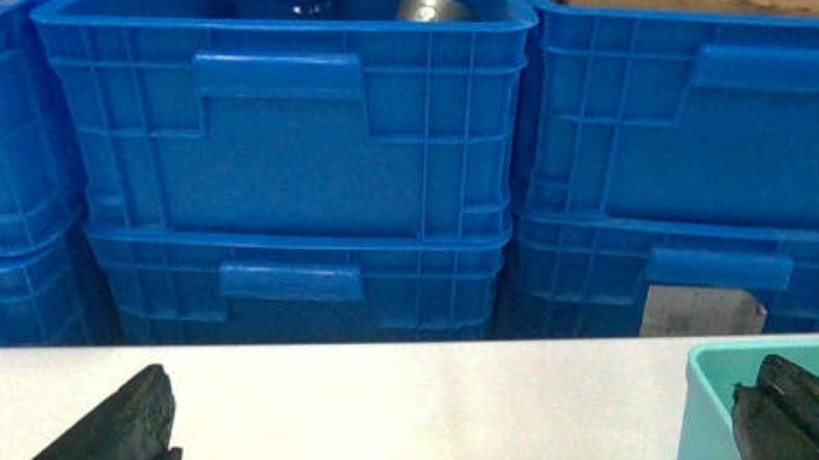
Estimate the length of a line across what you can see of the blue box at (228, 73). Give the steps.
Real span ≈ 29.1 cm
Opposite edges: (56, 69), (516, 82)
Span in the image = √((516 - 56)² + (82 - 69)²) = 460 px
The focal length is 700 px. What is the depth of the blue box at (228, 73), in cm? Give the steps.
Depth = focal length · real span / span in the image = 700 · 29.1 / 460 = 44.3 cm
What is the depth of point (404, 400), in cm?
44.3
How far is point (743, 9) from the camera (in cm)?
48.0
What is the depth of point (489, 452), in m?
0.412
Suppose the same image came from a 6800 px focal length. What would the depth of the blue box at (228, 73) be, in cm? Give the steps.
Depth = focal length · real span / span in the image = 6800 · 29.1 / 460 = 430.2 cm
